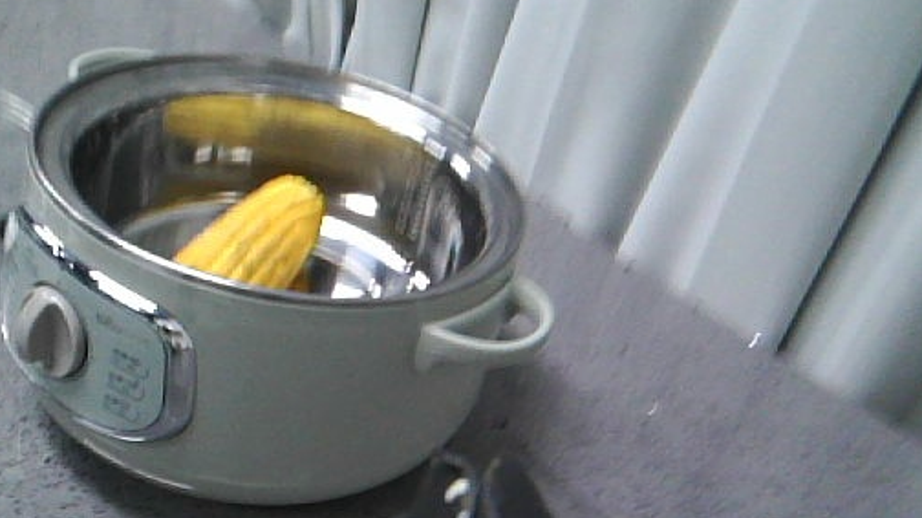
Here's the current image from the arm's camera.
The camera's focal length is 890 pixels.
pixel of the cob: (258,233)
pot position in the image: (313,385)
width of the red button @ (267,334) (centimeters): Not found
